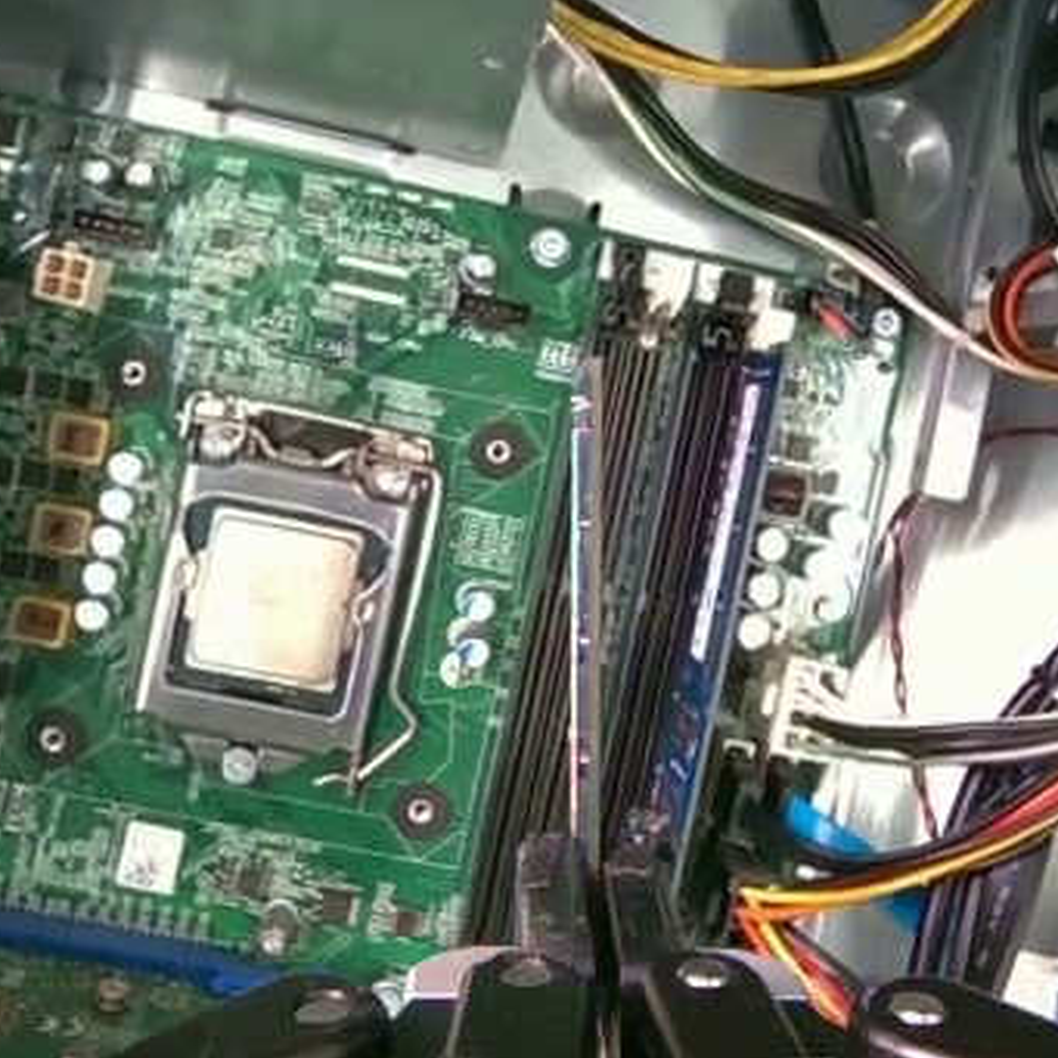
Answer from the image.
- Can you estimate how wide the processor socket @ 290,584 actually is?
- approx. 4.9 centimeters
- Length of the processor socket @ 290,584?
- approx. 7.0 centimeters
